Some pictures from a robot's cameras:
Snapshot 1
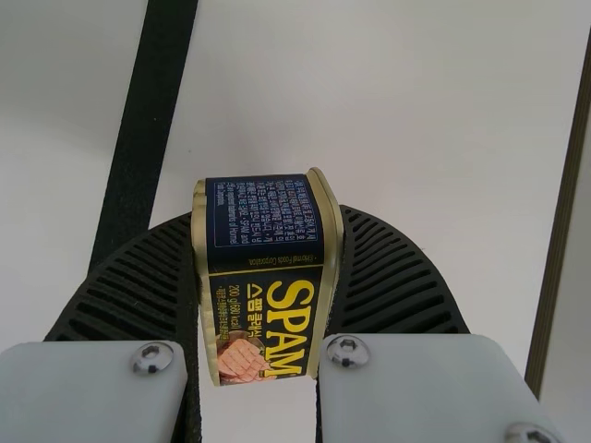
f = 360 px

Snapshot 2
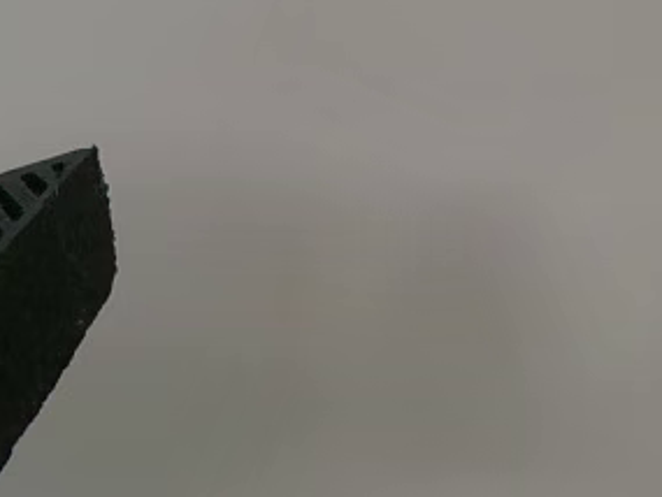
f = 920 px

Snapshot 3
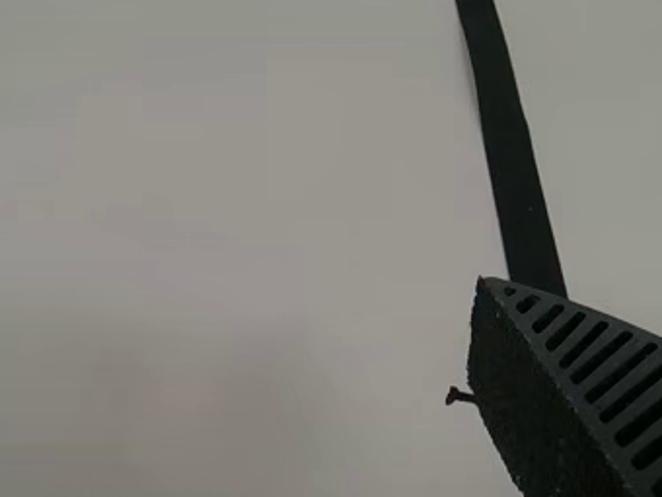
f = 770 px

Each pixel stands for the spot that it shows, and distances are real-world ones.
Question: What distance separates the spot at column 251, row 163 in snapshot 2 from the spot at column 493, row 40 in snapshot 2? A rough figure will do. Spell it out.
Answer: eleven centimetres

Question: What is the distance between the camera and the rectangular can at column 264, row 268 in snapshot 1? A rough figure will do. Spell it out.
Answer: eleven centimetres

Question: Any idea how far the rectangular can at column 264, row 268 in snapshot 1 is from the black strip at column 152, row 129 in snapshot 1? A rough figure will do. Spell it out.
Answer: twelve centimetres

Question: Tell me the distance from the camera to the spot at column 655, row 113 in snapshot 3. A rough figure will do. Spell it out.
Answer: forty-four centimetres

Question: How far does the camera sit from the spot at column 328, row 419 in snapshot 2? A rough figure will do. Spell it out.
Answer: twenty-eight centimetres

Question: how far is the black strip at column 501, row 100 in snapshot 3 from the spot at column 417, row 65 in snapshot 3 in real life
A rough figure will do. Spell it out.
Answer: five centimetres

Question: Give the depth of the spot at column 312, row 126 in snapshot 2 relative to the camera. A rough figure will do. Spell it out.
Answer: thirty-five centimetres

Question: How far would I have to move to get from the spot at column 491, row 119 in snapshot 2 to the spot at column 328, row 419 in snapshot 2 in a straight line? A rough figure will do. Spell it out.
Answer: thirteen centimetres

